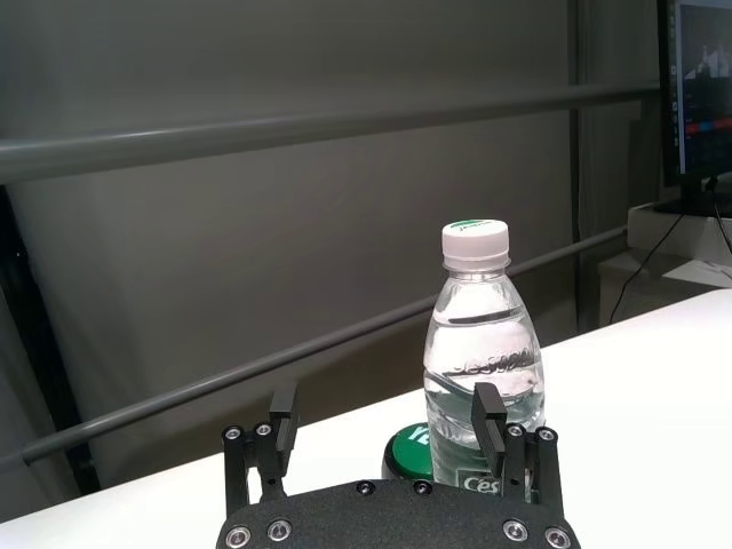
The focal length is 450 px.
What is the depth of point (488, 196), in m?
1.126
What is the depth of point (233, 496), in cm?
12.6
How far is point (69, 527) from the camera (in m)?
0.353
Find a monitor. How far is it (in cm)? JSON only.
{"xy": [698, 93], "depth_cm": 86.0}
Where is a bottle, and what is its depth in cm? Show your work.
Pixel: (483, 356)
Edges: (423, 357), (539, 344)
Size in the image = √((539 - 423)² + (357 - 344)²) = 117 px
True size ≈ 5.5 cm
Distance = focal length · true size / size in the image = 450 · 5.5 / 117 = 21.2 cm
